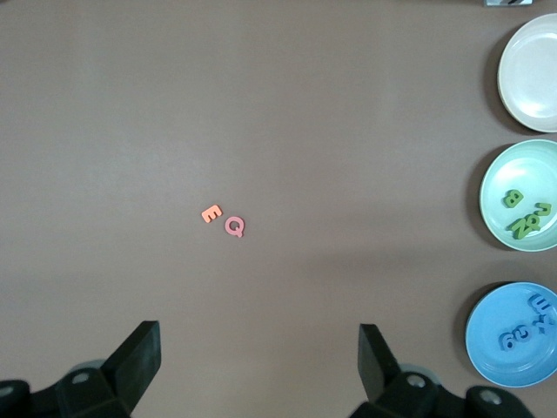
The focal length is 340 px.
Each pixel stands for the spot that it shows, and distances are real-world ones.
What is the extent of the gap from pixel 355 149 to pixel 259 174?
0.176m

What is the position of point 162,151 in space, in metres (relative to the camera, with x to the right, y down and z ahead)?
(-0.207, -0.107, 0.586)

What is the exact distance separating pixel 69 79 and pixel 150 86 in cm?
13.7

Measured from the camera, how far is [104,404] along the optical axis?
8.8cm

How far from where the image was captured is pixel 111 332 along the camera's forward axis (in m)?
0.606

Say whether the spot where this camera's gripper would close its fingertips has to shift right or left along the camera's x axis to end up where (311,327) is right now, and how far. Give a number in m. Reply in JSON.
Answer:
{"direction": "right", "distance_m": 0.065}

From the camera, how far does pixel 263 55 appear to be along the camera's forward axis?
0.580 meters

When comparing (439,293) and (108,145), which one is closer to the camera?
(108,145)

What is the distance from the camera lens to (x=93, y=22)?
56.5 cm

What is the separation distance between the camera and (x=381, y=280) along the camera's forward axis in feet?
2.027

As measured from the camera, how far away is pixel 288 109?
589 millimetres

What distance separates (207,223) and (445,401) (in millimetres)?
530

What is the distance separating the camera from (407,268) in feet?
2.027

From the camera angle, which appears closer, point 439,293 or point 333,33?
point 333,33

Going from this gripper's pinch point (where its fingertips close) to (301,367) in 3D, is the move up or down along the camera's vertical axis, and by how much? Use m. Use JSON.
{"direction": "down", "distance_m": 0.226}

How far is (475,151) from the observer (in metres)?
0.607

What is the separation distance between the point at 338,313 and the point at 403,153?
1.027ft

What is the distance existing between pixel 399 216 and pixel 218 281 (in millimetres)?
347

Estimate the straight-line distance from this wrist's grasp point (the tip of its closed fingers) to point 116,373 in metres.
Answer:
0.069

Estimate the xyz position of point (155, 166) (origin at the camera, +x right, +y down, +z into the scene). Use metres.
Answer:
(-0.220, -0.080, 0.587)

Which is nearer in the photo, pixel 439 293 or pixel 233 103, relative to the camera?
pixel 233 103

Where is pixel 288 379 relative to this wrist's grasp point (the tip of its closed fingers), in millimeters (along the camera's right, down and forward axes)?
(24, 248, 461)

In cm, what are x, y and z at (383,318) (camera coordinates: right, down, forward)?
(18.9, 19.5, 62.3)

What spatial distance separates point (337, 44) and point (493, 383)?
69.2 centimetres

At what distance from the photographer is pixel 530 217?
1.996 feet
